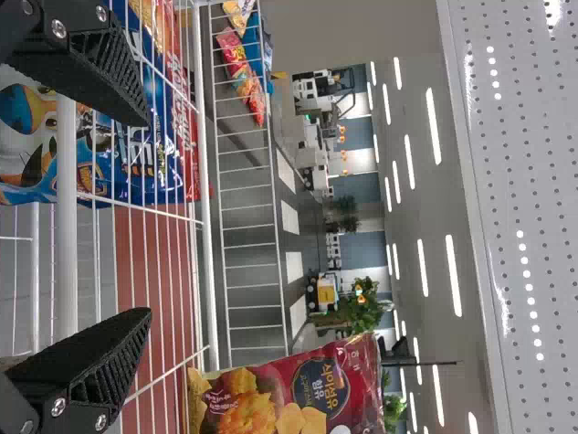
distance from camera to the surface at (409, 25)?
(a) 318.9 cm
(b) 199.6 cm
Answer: (b)
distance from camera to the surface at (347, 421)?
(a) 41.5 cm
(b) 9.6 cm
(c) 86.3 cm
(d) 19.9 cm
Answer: (a)
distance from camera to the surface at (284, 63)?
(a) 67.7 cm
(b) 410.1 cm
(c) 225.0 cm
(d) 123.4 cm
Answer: (c)
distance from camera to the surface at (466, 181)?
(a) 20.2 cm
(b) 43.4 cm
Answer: (b)
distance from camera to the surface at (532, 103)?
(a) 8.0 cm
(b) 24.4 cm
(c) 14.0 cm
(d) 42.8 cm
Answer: (d)
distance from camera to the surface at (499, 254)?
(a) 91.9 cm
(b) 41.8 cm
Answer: (b)
